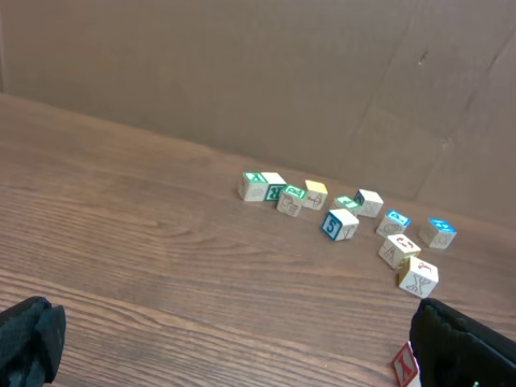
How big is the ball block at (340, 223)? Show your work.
True span ≈ 4.2 cm
Edges: (333, 238), (347, 210)
Span in the image = √((347 - 333)² + (238 - 210)²) = 31 px
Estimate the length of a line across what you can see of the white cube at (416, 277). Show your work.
True span ≈ 3.7 cm
Edges: (410, 292), (424, 262)
Span in the image = √((424 - 410)² + (292 - 262)²) = 33 px
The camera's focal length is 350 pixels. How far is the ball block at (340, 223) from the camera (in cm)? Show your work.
Distance = focal length × true span / span in the image = 350 × 4.2 / 31 = 47.4 cm
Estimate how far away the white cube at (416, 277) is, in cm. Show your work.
Distance = focal length × true span / span in the image = 350 × 3.7 / 33 = 39.2 cm
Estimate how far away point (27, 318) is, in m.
0.085
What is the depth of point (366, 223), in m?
0.518
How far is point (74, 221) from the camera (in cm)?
37.0
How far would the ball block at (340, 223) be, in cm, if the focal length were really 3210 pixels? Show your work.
Distance = focal length × true span / span in the image = 3210 × 4.2 / 31 = 434.9 cm
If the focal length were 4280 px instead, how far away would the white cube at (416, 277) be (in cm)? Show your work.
Distance = focal length × true span / span in the image = 4280 × 3.7 / 33 = 479.9 cm
